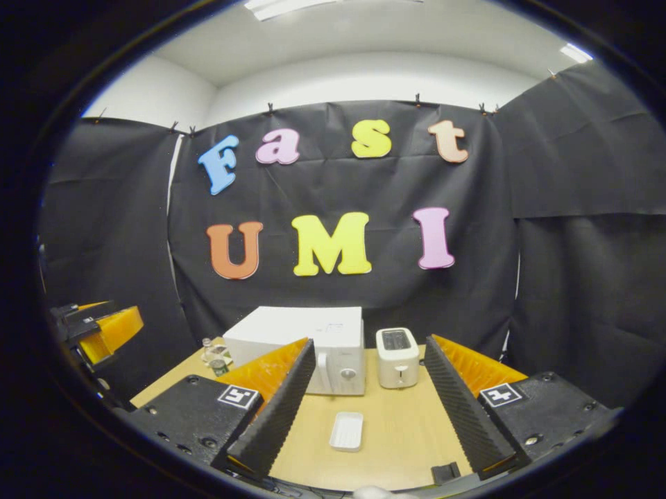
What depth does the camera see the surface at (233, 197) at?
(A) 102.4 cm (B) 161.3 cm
A
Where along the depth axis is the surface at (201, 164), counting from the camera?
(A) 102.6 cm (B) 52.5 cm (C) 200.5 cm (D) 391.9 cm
A
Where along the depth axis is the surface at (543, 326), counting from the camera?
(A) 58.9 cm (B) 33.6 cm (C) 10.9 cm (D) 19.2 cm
A
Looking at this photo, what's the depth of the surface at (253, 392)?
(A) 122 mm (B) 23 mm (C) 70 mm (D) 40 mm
C
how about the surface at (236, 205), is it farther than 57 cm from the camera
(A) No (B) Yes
B
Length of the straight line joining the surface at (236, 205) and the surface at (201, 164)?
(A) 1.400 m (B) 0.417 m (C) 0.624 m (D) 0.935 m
B
